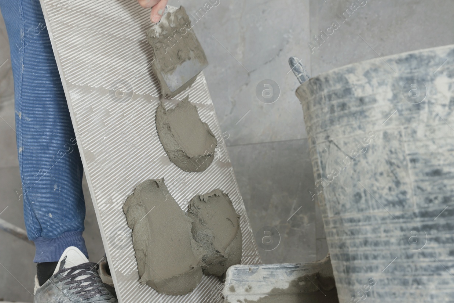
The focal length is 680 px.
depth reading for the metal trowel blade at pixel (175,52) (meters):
1.6
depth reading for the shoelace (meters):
1.4
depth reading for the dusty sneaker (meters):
1.4
